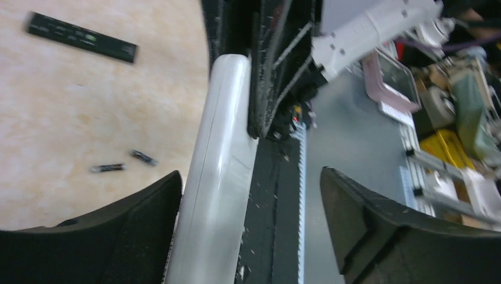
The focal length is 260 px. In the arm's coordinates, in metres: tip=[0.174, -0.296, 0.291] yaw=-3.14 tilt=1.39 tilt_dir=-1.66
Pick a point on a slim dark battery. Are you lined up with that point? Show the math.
Slim dark battery: at (136, 154)
Where the gripper would land if it went straight down: (169, 237)
Offset right in the picture ≈ -0.068 m
Offset up in the picture ≈ 0.113 m
Picture right, in the arm's axes = (cos(yaw), sin(yaw)) = (cos(-3.14), sin(-3.14)) = (-1.000, -0.002)
Picture up, in the arm's axes = (-sin(yaw), cos(yaw)) = (0.002, -1.000)
Move = offset right * picture right + offset up * picture up = -0.068 * (-1.000, -0.002) + 0.113 * (0.002, -1.000) = (0.068, -0.113) m
New position = tip + move = (0.174, -0.296) + (0.068, -0.113) = (0.242, -0.409) m
Length of the move = sqrt(0.068^2 + (-0.113)^2) = 0.132 m
Lined up (within 0.02 m)? 0.132 >= 0.02, so no
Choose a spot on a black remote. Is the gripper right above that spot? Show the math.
Black remote: at (46, 26)
Where the gripper would land if it went straight down: (169, 237)
Offset right in the picture ≈ -0.237 m
Offset up in the picture ≈ 0.288 m
Picture right, in the arm's axes = (cos(yaw), sin(yaw)) = (cos(-3.14), sin(-3.14)) = (-1.000, -0.002)
Picture up, in the arm's axes = (-sin(yaw), cos(yaw)) = (0.002, -1.000)
Move = offset right * picture right + offset up * picture up = -0.237 * (-1.000, -0.002) + 0.288 * (0.002, -1.000) = (0.238, -0.288) m
New position = tip + move = (0.174, -0.296) + (0.238, -0.288) = (0.412, -0.584) m
Length of the move = sqrt(0.238^2 + (-0.288)^2) = 0.374 m
Lined up (within 0.02 m)? 0.374 >= 0.02, so no
